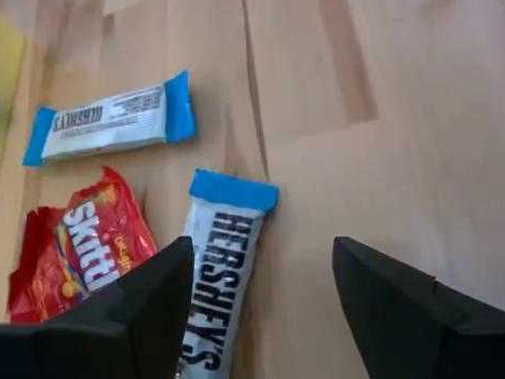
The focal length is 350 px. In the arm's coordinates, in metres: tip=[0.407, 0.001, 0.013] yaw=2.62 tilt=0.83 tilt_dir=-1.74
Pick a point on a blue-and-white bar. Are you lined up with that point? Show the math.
Blue-and-white bar: at (220, 279)
Where the gripper would land if it went straight down: (277, 260)
Gap right in the picture ≈ -0.017 m
Gap up in the picture ≈ -0.007 m
Picture right, in the arm's axes = (cos(yaw), sin(yaw)) = (cos(2.62), sin(2.62)) = (-0.867, 0.498)
Picture up, in the arm's axes = (-sin(yaw), cos(yaw)) = (-0.498, -0.867)
Move = gap right · picture right + gap up · picture up = -0.017 · (-0.867, 0.498) + (-0.007) · (-0.498, -0.867) = (0.018, -0.002) m
New position = tip + move = (0.407, 0.001) + (0.018, -0.002) = (0.425, -0.001) m
Distance to move = √(0.018² + (-0.002)²) = 0.018 m
Lined up (within 0.02 m)? 0.018 < 0.02, so yes
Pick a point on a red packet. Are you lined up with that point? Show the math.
Red packet: at (84, 257)
Where the gripper would land if it went straight down: (277, 260)
Gap right in the picture ≈ -0.078 m
Gap up in the picture ≈ 0.005 m
Picture right, in the arm's axes = (cos(yaw), sin(yaw)) = (cos(2.62), sin(2.62)) = (-0.867, 0.498)
Picture up, in the arm's axes = (-sin(yaw), cos(yaw)) = (-0.498, -0.867)
Move = gap right · picture right + gap up · picture up = -0.078 · (-0.867, 0.498) + 0.005 · (-0.498, -0.867) = (0.065, -0.043) m
New position = tip + move = (0.407, 0.001) + (0.065, -0.043) = (0.472, -0.042) m
Distance to move = √(0.065² + (-0.043)²) = 0.078 m
Lined up (within 0.02 m)? 0.078 ≥ 0.02, so no
